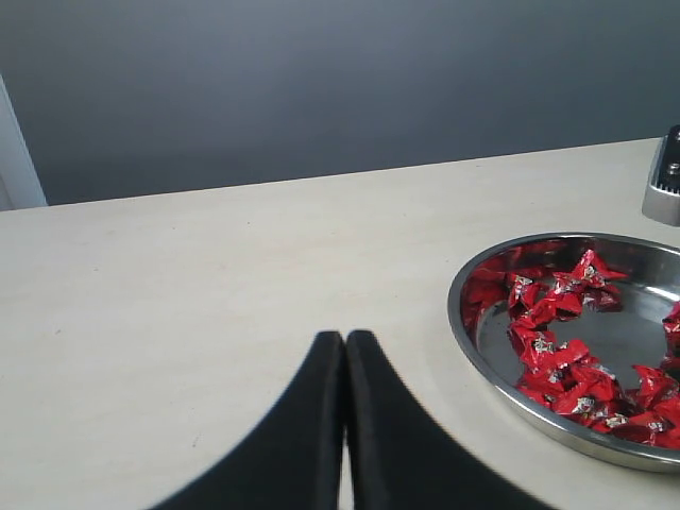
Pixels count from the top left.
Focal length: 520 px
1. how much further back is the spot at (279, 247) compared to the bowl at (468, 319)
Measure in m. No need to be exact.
approx. 0.14 metres
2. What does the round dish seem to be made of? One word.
Metal
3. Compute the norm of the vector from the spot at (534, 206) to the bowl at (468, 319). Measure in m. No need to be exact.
approx. 0.26 metres
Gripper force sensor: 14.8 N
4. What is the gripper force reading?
The gripper force reading is 14.8 N.
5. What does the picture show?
A pale tabletop with a round metal dish of red wrapped candies on the right, a dark gripper part in the foreground and a dark grey backdrop behind.
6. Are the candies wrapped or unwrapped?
Wrapped
